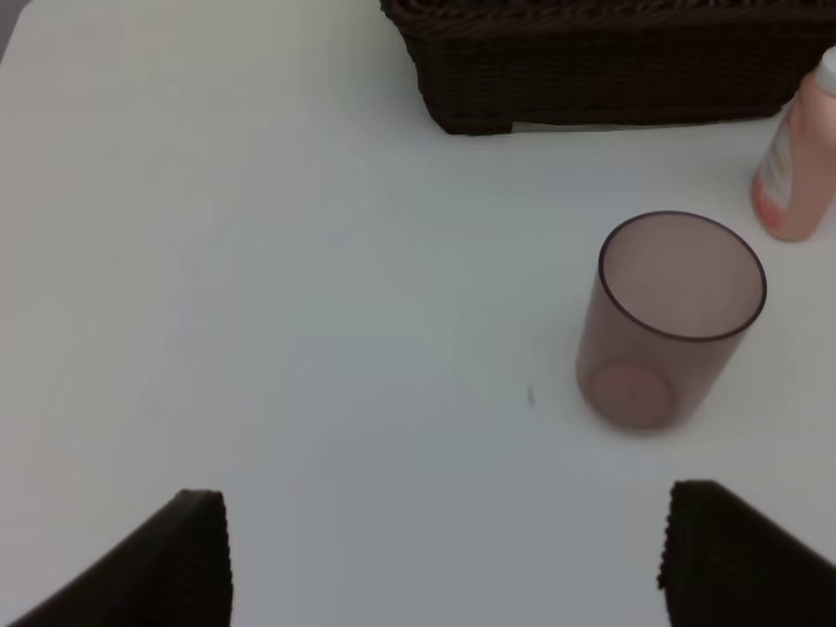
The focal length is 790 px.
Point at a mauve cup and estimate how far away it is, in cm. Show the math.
Position in the image: (681, 284)
Opposite edges: (650, 427), (695, 215)
Size in the image = sqrt((695 - 650)^2 + (427 - 215)^2) = 217 px
Actual size ≈ 10.4 cm
Distance = focal length * actual size / size in the image = 790 * 10.4 / 217 = 37.9 cm
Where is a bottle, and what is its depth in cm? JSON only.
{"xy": [793, 188], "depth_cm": 44.1}
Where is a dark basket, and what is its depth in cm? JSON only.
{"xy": [500, 64], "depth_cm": 46.6}
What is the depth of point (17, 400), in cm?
41.3
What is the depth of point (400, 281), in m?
0.456
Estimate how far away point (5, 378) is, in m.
0.421
